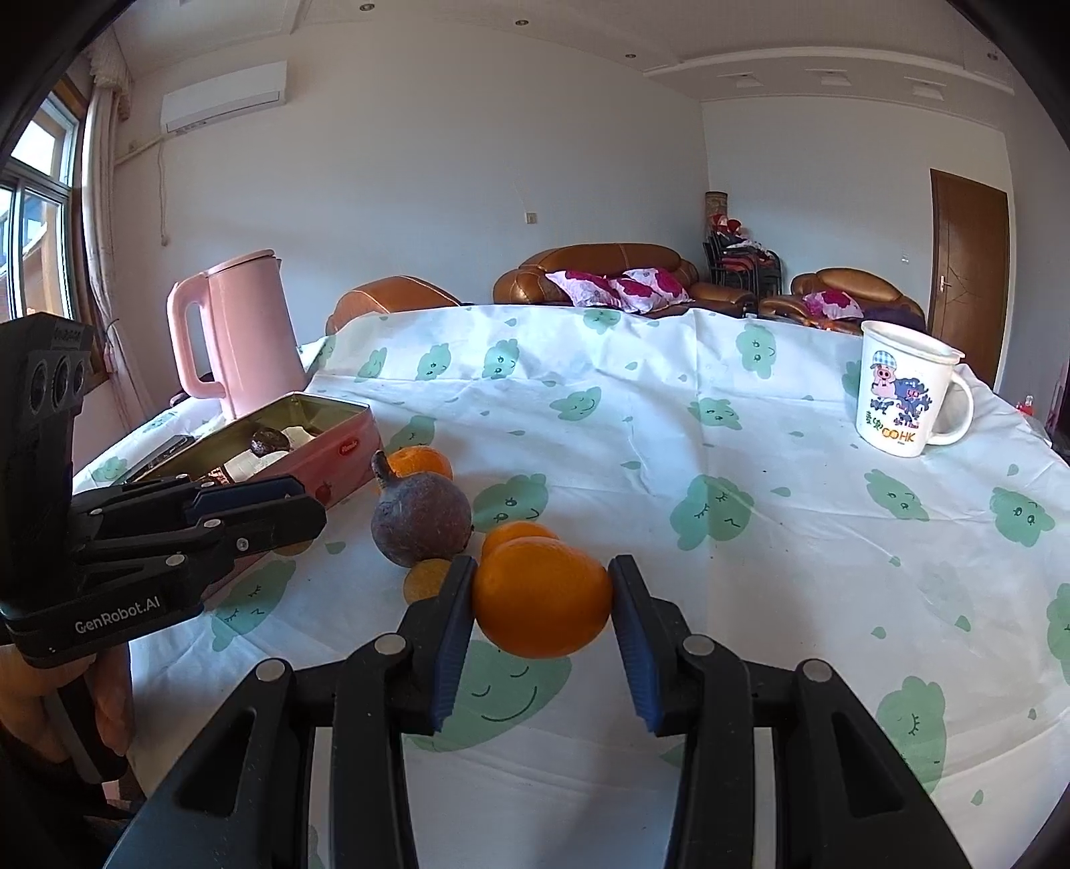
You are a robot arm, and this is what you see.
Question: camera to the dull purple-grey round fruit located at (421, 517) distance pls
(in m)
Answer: It's 0.177 m away.

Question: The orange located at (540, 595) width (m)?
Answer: 0.036 m wide.

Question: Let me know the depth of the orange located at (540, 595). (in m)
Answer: Somewhere near 0.097 m.

